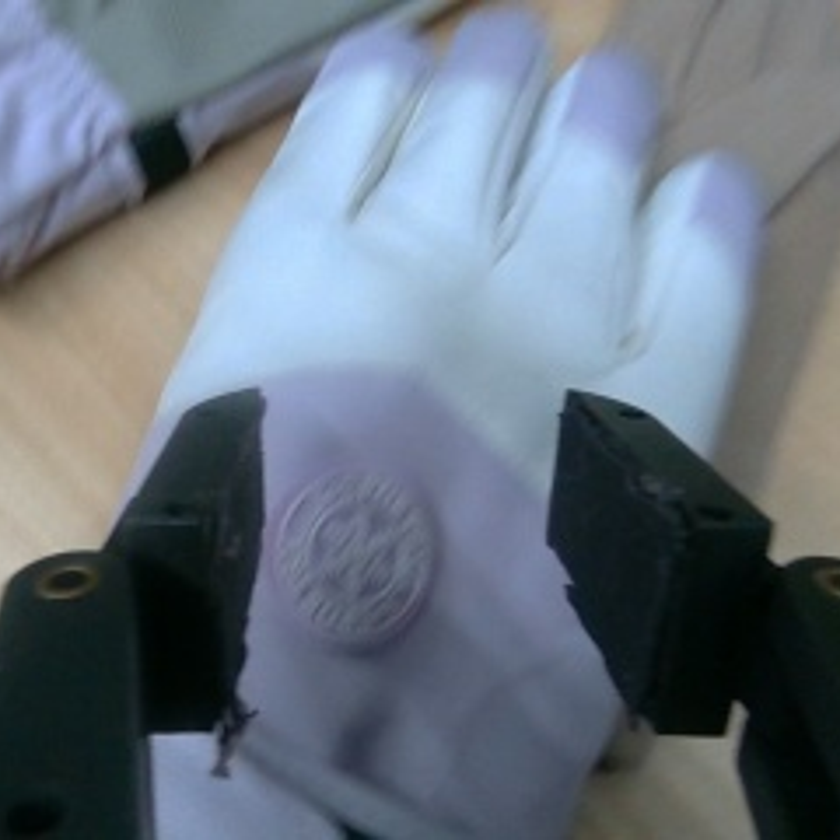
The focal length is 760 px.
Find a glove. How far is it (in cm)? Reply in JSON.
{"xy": [453, 281], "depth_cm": 14.0}
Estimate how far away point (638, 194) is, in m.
0.157
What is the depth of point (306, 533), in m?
0.127
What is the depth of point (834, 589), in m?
0.067
